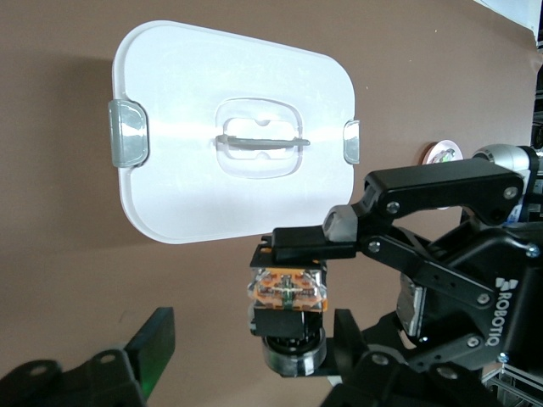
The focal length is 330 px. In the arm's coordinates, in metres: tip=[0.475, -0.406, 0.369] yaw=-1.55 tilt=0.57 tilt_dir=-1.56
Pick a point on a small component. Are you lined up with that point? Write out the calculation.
Small component: at (276, 288)
Spot straight below the gripper: (253, 331)
Gap right in the image ≈ 0.003 m
Gap up in the image ≈ 0.026 m
Image right, in the arm's axes = (cos(yaw), sin(yaw)) = (cos(-1.55), sin(-1.55)) = (0.021, -1.000)
Image up, in the arm's axes = (-sin(yaw), cos(yaw)) = (1.000, 0.021)
Move = gap right × image right + gap up × image up = 0.003 × (0.021, -1.000) + 0.026 × (1.000, 0.021) = (0.026, -0.002) m
Target = tip + move = (0.475, -0.406) + (0.026, -0.002) = (0.501, -0.408) m
Length of the move = √(0.026² + (-0.002)²) = 0.026 m
Lined up (within 0.02 m)? 0.026 ≥ 0.02, so no
